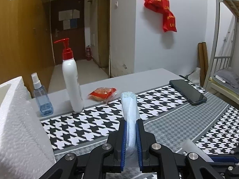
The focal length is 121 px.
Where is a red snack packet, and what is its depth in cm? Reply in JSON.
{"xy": [103, 93], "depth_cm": 36.5}
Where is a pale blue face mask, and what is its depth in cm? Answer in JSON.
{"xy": [129, 110], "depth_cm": 13.8}
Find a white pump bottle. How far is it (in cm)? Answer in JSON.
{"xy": [71, 80], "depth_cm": 27.0}
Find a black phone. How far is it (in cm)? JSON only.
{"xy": [187, 91], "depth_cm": 40.6}
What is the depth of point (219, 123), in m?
0.276
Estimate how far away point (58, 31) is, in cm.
276.7
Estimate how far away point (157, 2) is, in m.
1.035
